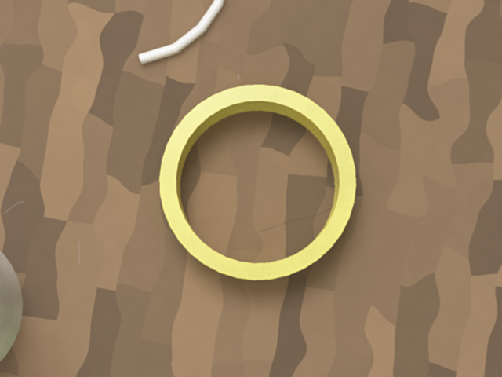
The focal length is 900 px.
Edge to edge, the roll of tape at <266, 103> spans 3.6 inches.
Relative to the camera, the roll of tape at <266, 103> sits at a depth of 16.8 inches.
